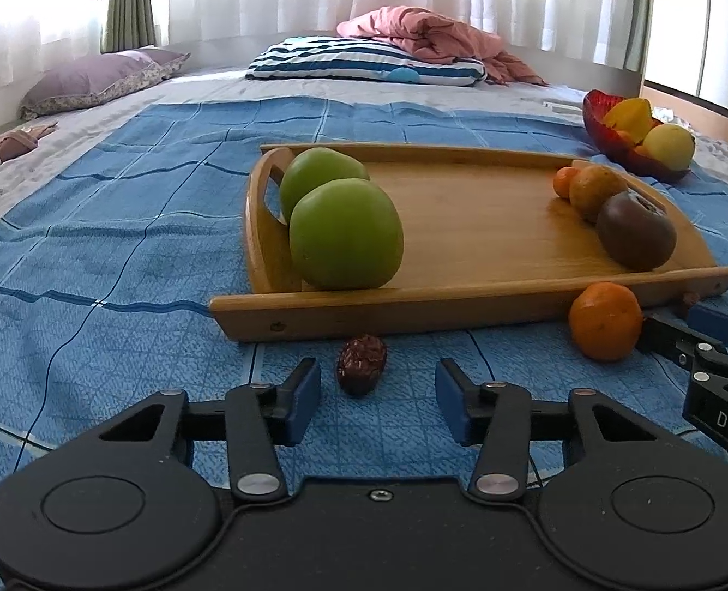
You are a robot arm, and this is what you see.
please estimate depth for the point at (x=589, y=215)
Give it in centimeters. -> 29.3 cm.
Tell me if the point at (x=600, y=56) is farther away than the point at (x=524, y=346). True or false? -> True.
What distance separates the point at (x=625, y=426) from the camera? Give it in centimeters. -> 7.6 cm.
